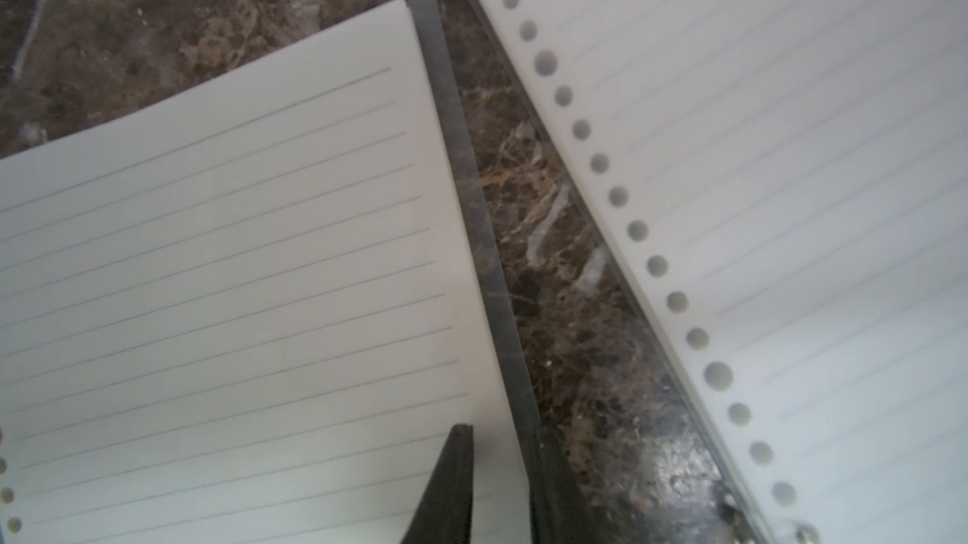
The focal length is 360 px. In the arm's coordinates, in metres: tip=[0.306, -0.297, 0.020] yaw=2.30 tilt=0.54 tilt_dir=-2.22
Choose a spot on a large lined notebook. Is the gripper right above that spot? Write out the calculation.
Large lined notebook: pixel (766, 78)
Spot straight below the gripper: (501, 435)
Offset right in the image ≈ 0.067 m
Offset up in the image ≈ 0.088 m
Image right, in the arm's axes = (cos(yaw), sin(yaw)) = (cos(2.30), sin(2.30)) = (-0.666, 0.746)
Image up, in the arm's axes = (-sin(yaw), cos(yaw)) = (-0.746, -0.666)
Move = offset right × image right + offset up × image up = 0.067 × (-0.666, 0.746) + 0.088 × (-0.746, -0.666) = (-0.110, -0.009) m
New position = tip + move = (0.306, -0.297) + (-0.110, -0.009) = (0.196, -0.306) m
Distance to move = √((-0.110)² + (-0.009)²) = 0.110 m
Lined up (within 0.02 m)? 0.110 ≥ 0.02, so no
